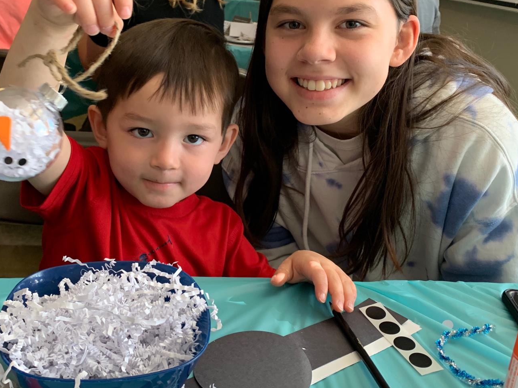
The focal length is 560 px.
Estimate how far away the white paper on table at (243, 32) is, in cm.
285.9
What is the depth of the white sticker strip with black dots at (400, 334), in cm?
72.2
